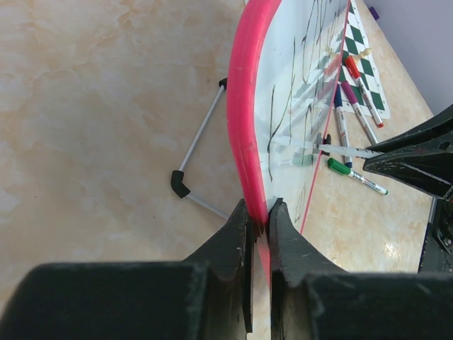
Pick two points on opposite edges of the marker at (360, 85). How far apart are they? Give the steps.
True size ≈ 14.0 cm
Edge pixels: (347, 57), (380, 127)
Size in the image = √((380 − 347)² + (127 − 57)²) = 77 px
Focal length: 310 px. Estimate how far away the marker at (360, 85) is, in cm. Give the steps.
Depth = focal length × true size ÷ size in the image = 310 × 14.0 ÷ 77 = 56.4 cm
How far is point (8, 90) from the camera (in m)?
0.222
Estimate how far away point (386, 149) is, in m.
0.299
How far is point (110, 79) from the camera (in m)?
0.272
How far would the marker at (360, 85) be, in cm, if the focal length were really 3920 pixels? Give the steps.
Depth = focal length × true size ÷ size in the image = 3920 × 14.0 ÷ 77 = 712.7 cm
